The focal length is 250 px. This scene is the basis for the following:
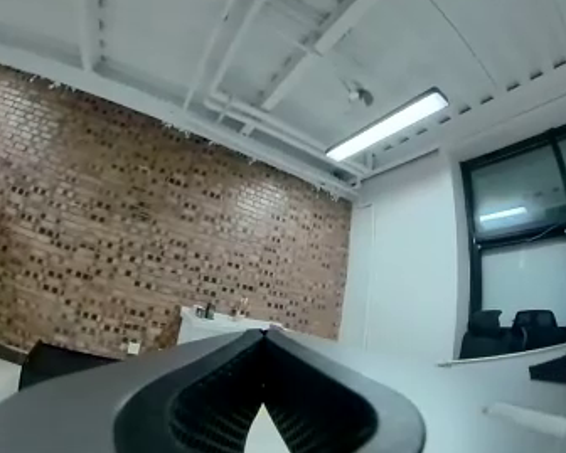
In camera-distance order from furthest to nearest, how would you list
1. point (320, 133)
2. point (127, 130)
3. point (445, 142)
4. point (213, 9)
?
1. point (320, 133)
2. point (445, 142)
3. point (127, 130)
4. point (213, 9)

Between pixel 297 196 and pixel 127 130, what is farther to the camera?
pixel 297 196

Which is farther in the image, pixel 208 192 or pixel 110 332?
pixel 208 192

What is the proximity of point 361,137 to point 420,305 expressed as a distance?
1.58 m

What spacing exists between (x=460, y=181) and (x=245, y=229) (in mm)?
2220

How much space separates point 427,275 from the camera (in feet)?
7.11

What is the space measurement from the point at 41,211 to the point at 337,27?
8.534 ft

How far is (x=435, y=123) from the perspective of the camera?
88.91 inches

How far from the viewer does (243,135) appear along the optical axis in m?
2.57

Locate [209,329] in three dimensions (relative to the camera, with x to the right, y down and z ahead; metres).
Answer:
(-0.504, 0.731, 1.678)

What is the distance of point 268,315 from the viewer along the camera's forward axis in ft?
8.00

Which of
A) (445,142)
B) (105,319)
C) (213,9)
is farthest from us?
(445,142)

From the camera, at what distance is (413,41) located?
149.0 cm

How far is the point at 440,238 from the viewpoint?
84.50 inches

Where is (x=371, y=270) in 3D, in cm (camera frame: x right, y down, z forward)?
(97.8, 48.7, 274.4)

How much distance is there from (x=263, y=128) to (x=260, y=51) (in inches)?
28.99

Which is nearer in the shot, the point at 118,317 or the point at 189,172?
the point at 118,317

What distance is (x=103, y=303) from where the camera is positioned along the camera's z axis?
5.577 ft

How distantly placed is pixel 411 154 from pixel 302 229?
1.45 meters

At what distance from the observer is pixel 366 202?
3.09m

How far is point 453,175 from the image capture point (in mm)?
2218

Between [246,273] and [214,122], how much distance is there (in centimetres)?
156.1

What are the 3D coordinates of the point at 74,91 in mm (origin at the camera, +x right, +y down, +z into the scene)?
(-1931, -1254, 1733)
